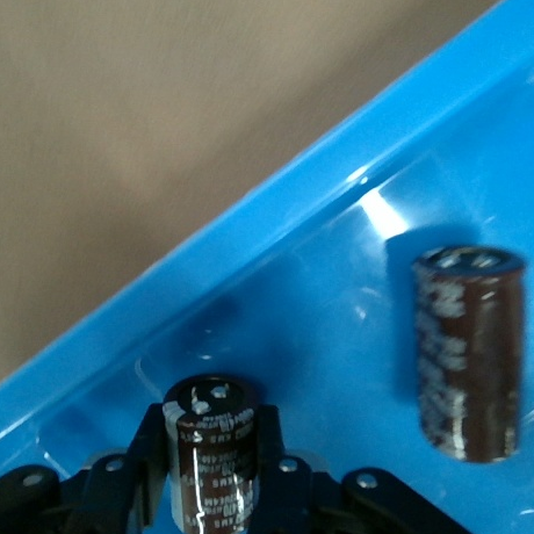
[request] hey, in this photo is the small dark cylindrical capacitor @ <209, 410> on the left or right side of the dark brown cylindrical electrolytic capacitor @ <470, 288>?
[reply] left
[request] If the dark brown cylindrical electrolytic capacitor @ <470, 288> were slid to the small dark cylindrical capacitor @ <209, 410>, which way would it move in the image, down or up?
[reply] down
